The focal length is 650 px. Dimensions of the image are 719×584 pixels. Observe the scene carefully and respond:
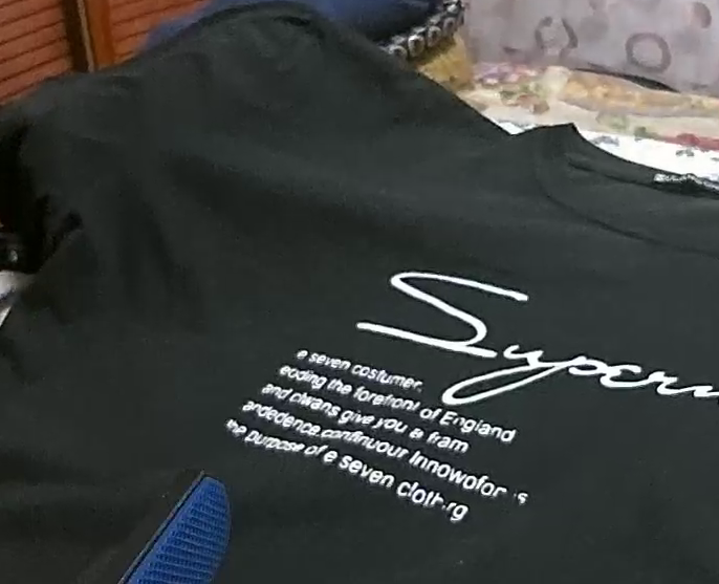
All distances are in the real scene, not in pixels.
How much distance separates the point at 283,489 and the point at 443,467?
1.98 inches

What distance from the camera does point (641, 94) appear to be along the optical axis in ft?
4.227

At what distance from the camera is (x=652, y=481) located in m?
0.170

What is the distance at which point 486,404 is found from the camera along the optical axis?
0.700 ft

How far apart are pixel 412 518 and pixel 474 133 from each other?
0.271 meters

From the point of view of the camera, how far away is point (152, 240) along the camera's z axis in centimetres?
29.3

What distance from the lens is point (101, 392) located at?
0.238m

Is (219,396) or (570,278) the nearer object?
(219,396)

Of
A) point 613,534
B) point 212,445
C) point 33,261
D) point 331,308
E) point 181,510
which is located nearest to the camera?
point 181,510

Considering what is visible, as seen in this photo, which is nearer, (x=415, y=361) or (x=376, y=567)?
(x=376, y=567)

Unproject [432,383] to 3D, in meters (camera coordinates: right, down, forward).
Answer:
(0.025, 0.032, 0.227)

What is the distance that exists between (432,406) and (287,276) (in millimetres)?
103

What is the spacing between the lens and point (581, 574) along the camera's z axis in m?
0.148

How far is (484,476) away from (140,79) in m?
0.280

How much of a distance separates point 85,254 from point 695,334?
26.7 centimetres

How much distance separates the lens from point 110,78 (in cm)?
34.6

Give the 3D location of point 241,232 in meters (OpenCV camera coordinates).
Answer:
(-0.056, -0.028, 0.301)

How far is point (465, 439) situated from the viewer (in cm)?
20.1

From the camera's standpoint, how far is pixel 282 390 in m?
0.234

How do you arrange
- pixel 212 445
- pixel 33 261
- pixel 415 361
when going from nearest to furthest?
pixel 212 445 < pixel 415 361 < pixel 33 261

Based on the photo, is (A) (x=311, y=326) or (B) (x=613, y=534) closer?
(B) (x=613, y=534)

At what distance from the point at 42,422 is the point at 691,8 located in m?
2.095

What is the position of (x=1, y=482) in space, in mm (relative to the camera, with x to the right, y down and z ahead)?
(-136, 68, 207)
